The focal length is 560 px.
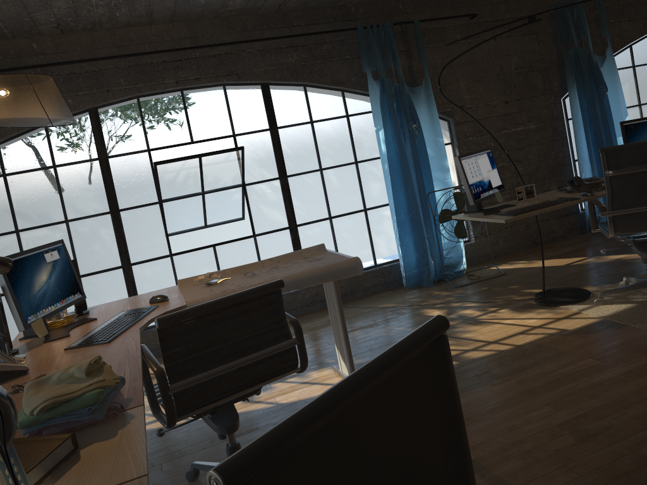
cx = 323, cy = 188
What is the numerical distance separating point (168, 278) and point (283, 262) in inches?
581

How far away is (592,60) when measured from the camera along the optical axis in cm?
545

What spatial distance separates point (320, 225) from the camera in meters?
15.7

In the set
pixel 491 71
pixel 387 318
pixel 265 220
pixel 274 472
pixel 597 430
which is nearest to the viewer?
pixel 274 472

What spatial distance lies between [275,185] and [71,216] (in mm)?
7156

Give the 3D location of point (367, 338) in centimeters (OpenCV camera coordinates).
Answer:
(30, 102, 381)

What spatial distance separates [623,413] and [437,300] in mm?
2082

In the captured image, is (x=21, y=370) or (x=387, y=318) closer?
(x=21, y=370)

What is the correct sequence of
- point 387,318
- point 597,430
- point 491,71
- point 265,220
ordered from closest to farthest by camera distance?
point 597,430
point 387,318
point 491,71
point 265,220

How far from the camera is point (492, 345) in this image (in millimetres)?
3276

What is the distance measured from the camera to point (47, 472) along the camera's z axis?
1172 millimetres

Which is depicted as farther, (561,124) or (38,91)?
(561,124)

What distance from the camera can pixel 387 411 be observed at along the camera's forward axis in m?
0.73

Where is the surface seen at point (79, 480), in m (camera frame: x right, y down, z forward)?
(-0.49, 0.59, 1.12)

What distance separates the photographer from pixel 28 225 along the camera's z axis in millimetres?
18472

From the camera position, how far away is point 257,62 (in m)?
4.57

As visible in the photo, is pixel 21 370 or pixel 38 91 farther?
pixel 38 91

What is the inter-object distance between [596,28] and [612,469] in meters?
4.90

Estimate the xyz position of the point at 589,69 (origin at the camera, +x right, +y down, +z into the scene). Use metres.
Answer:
(2.60, -1.17, 5.45)

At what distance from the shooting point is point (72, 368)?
1491mm

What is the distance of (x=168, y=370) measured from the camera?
1.90m

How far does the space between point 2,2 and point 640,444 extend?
387cm

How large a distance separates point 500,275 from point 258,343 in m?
3.15
